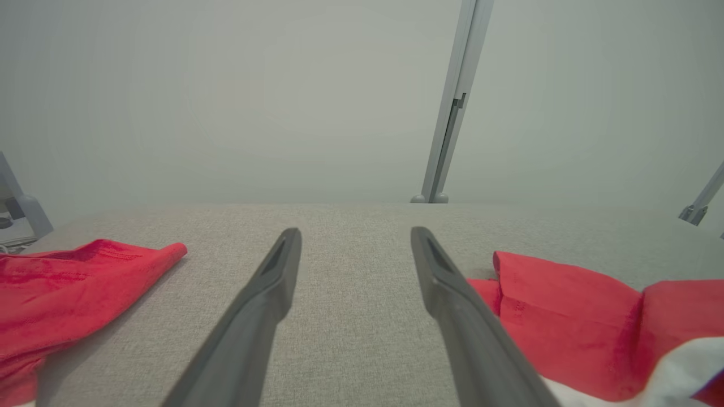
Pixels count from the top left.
Check if the spot at pixel (109, 389) is closer to camera than the spot at pixel (244, 170).
a: No
b: Yes
=> b
What is the true 3D distance from the spot at pixel (164, 43) to the spot at pixel (244, 170)?
a: 28.4 centimetres
b: 6.8 centimetres
c: 13.9 centimetres
=> a
How far off is the spot at pixel (314, 331) from the spot at pixel (132, 288)?
a: 10.1 centimetres
b: 23.9 centimetres
c: 6.6 centimetres
d: 15.6 centimetres
=> d
Is the spot at pixel (164, 43) less than 30 centimetres out from the lens?
a: Yes
b: No
=> b
What's the depth to the spot at pixel (108, 301)?
a: 5.2 centimetres
b: 10.3 centimetres
c: 2.6 centimetres
d: 20.5 centimetres
=> d
Along the viewing direction, how far away is the spot at pixel (632, 379)?
a: 5.7 centimetres
b: 18.8 centimetres
c: 12.6 centimetres
d: 8.4 centimetres
=> b
In this picture, how far from the camera is the spot at pixel (314, 331)?
a: 46.2 centimetres
b: 10.4 centimetres
c: 97.5 centimetres
d: 21.9 centimetres
=> d
